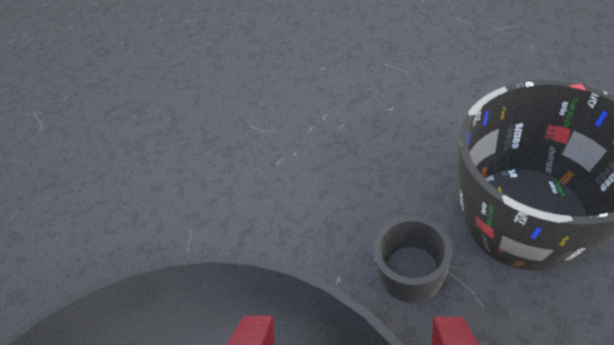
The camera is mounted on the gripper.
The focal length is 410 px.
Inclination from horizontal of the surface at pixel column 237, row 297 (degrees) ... 52 degrees
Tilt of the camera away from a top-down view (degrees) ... 41 degrees
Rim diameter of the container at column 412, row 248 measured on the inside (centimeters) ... 2.7 centimeters
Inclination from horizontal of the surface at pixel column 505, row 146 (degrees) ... 78 degrees
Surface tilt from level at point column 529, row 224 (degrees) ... 88 degrees
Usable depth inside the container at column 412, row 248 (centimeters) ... 2.1 centimeters
